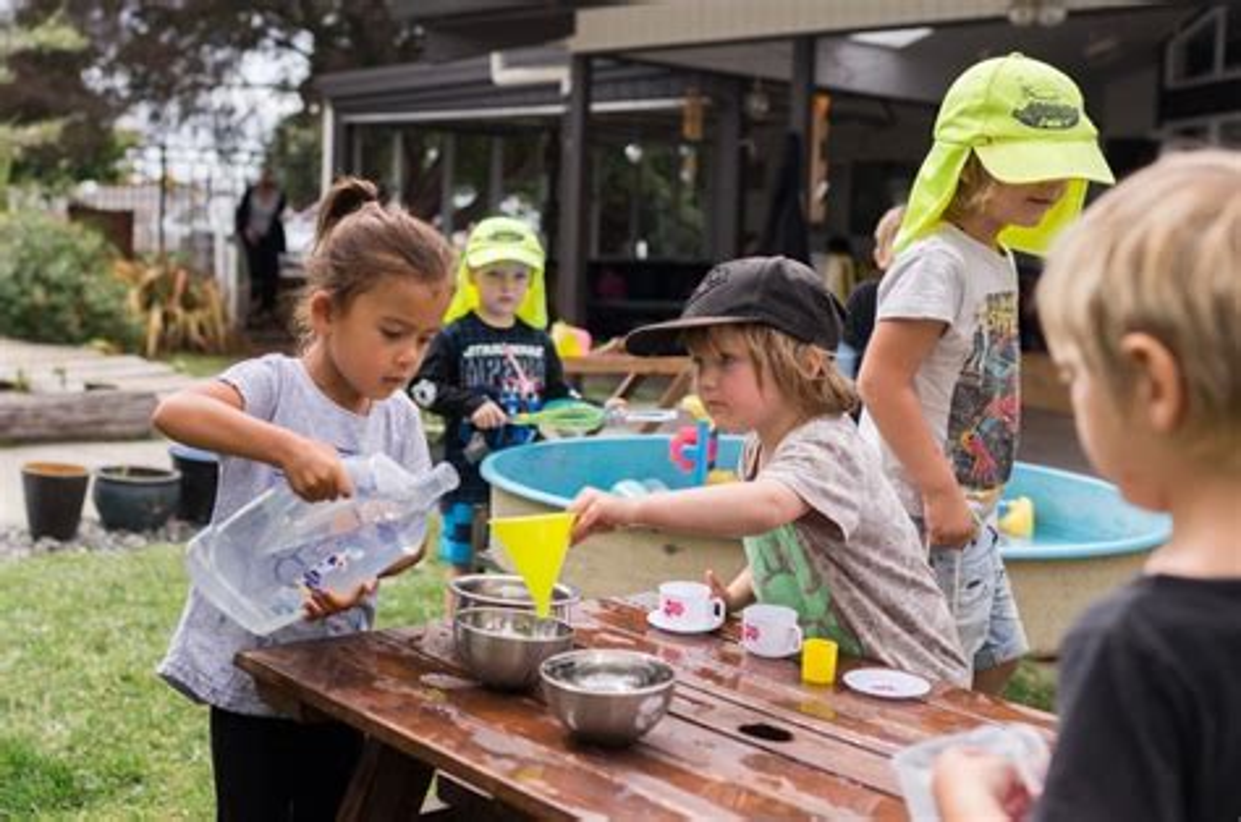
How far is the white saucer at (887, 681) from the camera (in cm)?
237.9
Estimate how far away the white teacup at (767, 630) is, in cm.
250.8
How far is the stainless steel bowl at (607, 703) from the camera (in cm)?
200.8
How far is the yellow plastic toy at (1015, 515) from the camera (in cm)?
594.9
